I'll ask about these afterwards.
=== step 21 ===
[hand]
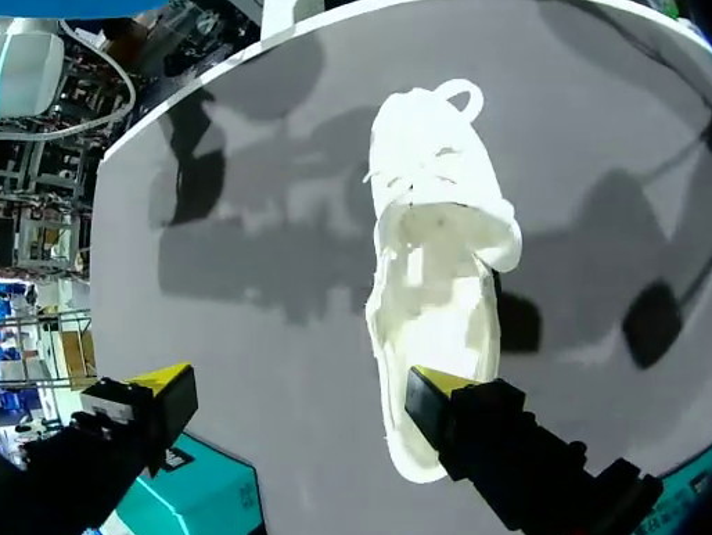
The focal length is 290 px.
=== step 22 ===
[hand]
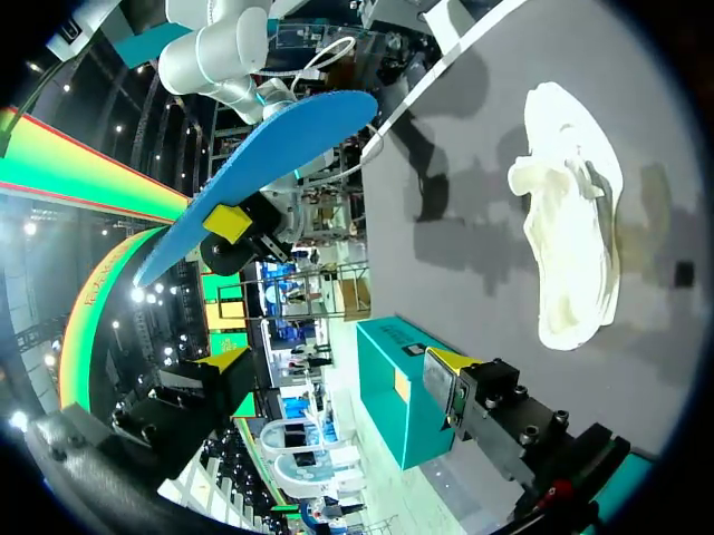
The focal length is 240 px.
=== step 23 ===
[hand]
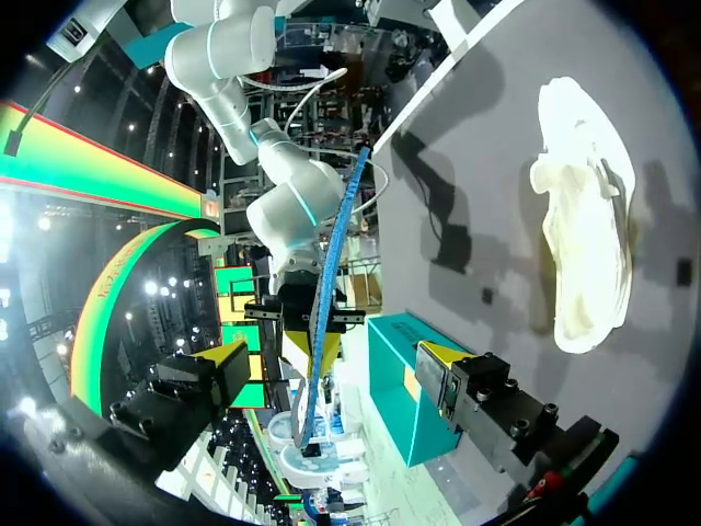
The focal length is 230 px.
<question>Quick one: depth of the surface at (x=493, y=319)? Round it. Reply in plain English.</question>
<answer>Close to 35 cm.</answer>
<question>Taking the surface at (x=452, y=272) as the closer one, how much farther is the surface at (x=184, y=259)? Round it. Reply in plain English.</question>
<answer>About 431 cm.</answer>
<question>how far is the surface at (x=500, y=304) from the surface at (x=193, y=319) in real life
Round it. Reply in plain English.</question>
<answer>641 cm or so.</answer>
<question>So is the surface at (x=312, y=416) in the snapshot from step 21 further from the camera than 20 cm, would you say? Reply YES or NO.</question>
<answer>YES</answer>
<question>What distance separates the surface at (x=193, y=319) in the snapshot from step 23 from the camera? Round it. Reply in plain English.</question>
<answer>I'd estimate 499 cm.</answer>
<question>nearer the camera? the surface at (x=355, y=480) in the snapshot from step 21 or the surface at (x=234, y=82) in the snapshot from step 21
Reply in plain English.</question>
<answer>The surface at (x=355, y=480) in the snapshot from step 21, I think.</answer>
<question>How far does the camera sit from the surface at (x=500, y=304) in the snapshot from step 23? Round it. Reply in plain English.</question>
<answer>Roughly 33 cm from the viewpoint.</answer>
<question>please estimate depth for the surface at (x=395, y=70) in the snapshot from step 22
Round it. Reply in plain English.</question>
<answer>173 cm or so.</answer>
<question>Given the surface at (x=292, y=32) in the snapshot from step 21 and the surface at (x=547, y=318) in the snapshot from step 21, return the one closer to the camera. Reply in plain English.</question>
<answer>The surface at (x=547, y=318) in the snapshot from step 21, it seems.</answer>
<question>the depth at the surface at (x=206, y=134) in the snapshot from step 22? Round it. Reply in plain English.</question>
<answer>Approximately 461 cm.</answer>
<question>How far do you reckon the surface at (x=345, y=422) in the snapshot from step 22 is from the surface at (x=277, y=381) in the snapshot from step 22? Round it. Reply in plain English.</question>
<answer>Looks like 221 cm.</answer>
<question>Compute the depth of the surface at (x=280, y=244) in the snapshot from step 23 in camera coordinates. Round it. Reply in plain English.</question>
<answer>38 cm from the camera.</answer>
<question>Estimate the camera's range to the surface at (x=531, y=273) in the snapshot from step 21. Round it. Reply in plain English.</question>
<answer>22 cm from the camera.</answer>
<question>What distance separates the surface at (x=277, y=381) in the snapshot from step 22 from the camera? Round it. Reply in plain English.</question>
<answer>That's 578 cm.</answer>
